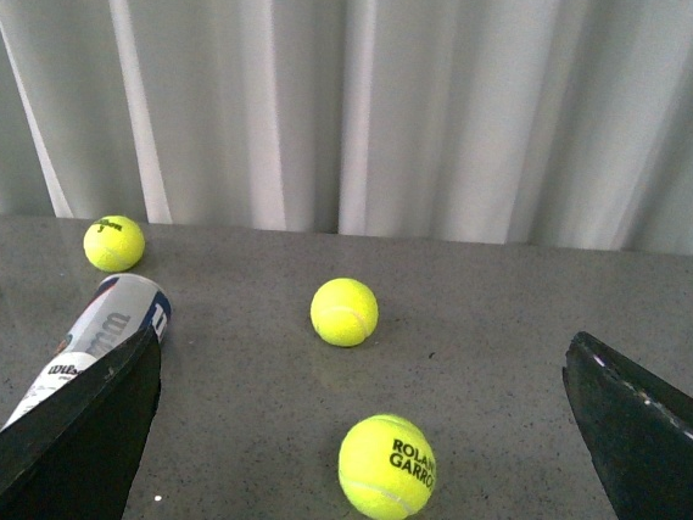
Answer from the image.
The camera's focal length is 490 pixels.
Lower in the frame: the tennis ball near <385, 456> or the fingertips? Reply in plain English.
The tennis ball near <385, 456> is lower in the frame.
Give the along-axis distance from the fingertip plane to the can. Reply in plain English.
0.274 m forward.
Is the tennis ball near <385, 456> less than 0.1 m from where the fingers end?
no
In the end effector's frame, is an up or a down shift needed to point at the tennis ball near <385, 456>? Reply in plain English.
Move down.
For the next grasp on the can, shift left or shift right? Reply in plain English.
Left, I think.
